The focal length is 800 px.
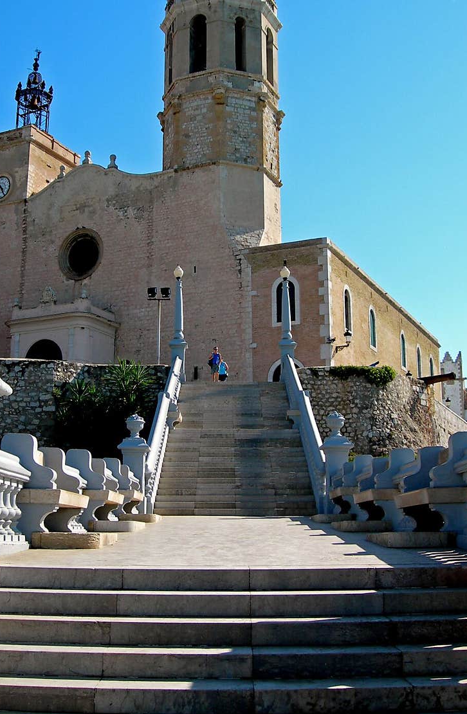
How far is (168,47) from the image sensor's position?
3338 cm

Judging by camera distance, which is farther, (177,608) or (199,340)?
(199,340)

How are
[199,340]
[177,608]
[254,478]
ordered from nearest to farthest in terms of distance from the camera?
[177,608]
[254,478]
[199,340]

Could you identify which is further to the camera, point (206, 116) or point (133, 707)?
point (206, 116)

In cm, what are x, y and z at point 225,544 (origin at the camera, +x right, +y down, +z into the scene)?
(-8, 182, 784)

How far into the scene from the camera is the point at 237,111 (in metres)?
30.9

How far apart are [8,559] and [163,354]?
23844 mm

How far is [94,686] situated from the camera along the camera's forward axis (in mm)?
4203

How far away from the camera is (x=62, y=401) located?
2395cm

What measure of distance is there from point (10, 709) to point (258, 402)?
52.0 feet

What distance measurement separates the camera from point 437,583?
17.0 ft

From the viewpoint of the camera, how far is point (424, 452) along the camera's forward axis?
7.61m

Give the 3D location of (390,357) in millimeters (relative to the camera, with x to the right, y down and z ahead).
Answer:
(6667, 11, 34011)

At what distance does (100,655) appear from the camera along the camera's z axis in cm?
448

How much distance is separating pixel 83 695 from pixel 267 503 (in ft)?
33.4

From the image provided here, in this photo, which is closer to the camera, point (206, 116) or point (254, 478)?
point (254, 478)

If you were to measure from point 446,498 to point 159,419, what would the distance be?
10275 millimetres

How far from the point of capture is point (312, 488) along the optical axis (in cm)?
1469

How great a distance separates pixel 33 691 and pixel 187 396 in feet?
53.8

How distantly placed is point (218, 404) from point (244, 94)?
16049 mm

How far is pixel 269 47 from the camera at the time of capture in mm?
32866

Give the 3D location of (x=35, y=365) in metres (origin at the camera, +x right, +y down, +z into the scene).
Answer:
(-6.05, 0.26, 24.50)

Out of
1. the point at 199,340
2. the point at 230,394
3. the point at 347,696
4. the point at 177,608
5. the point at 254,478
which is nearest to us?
the point at 347,696
